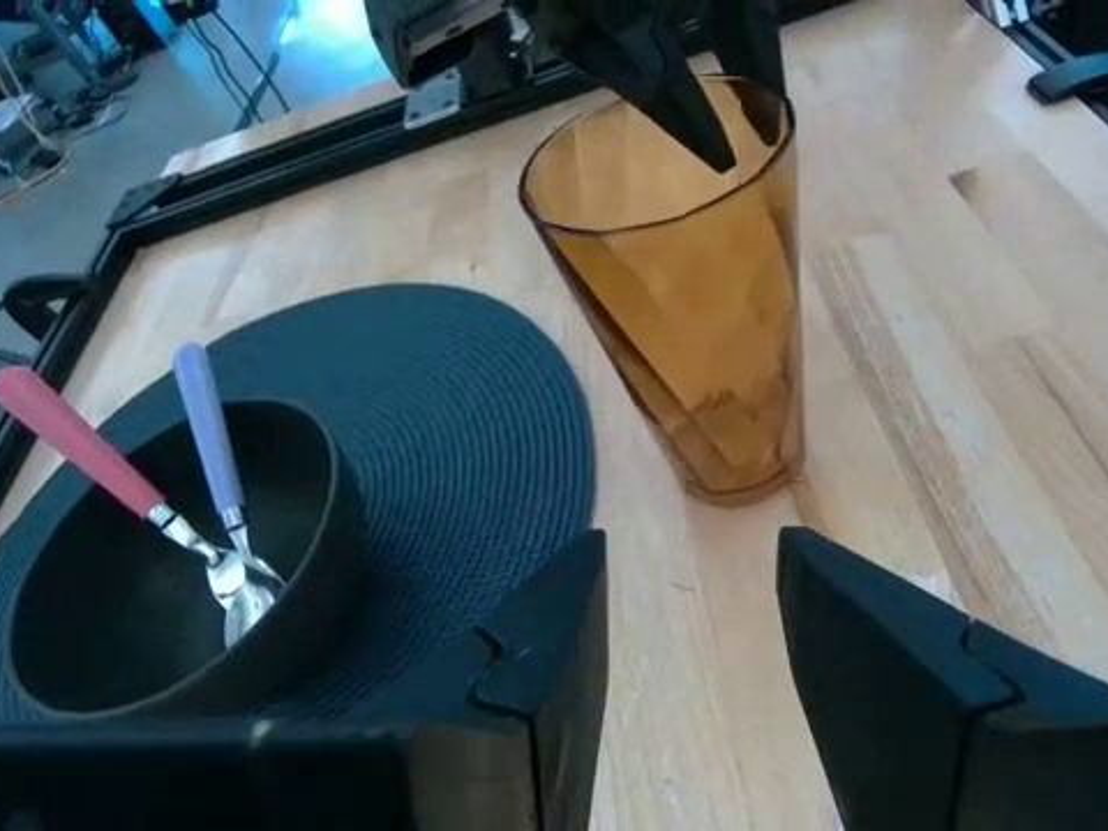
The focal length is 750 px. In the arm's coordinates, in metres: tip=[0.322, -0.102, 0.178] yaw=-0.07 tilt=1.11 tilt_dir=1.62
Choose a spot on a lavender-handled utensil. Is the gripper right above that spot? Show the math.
Lavender-handled utensil: at (208, 439)
Spot straight below the gripper: below the image
Offset right in the image ≈ -0.225 m
Offset up in the image ≈ 0.161 m
Image right, in the arm's axes = (cos(yaw), sin(yaw)) = (cos(-0.07), sin(-0.07)) = (0.998, -0.070)
Image up, in the arm's axes = (-sin(yaw), cos(yaw)) = (0.070, 0.998)
Move = offset right × image right + offset up × image up = -0.225 × (0.998, -0.070) + 0.161 × (0.070, 0.998) = (-0.213, 0.176) m
Goal = tip + move = (0.322, -0.102) + (-0.213, 0.176) = (0.109, 0.074) m
Distance to move = √((-0.213)² + 0.176²) = 0.276 m
Lined up (within 0.02 m)? 0.276 ≥ 0.02, so no
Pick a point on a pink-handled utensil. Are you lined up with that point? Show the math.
Pink-handled utensil: at (81, 451)
Spot straight below the gripper: below the image
Offset right in the image ≈ -0.277 m
Offset up in the image ≈ 0.154 m
Image right, in the arm's axes = (cos(yaw), sin(yaw)) = (cos(-0.07), sin(-0.07)) = (0.998, -0.070)
Image up, in the arm's axes = (-sin(yaw), cos(yaw)) = (0.070, 0.998)
Move = offset right × image right + offset up × image up = -0.277 × (0.998, -0.070) + 0.154 × (0.070, 0.998) = (-0.266, 0.173) m
Goal = tip + move = (0.322, -0.102) + (-0.266, 0.173) = (0.056, 0.071) m
Distance to move = √((-0.266)² + 0.173²) = 0.317 m
Lined up (within 0.02 m)? 0.317 ≥ 0.02, so no
